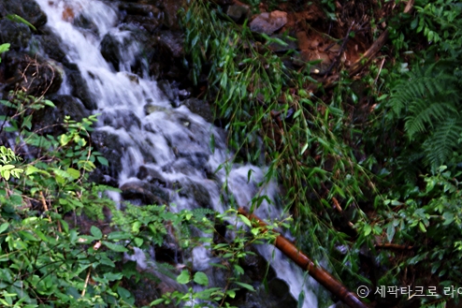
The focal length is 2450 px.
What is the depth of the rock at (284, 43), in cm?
1280.0
